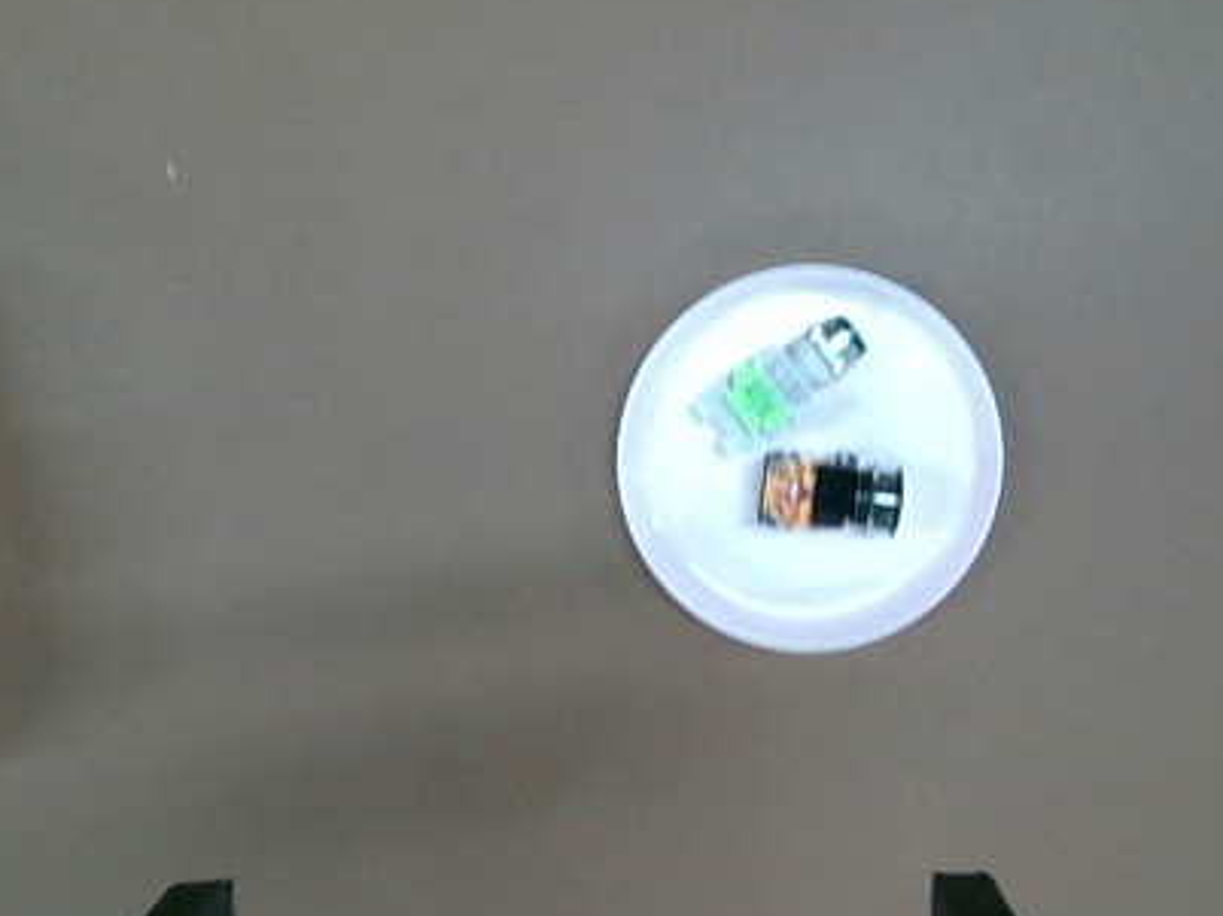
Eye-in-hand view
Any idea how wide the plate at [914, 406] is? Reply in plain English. I'd put it at 18.5 centimetres.
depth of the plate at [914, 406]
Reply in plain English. 57.2 centimetres.
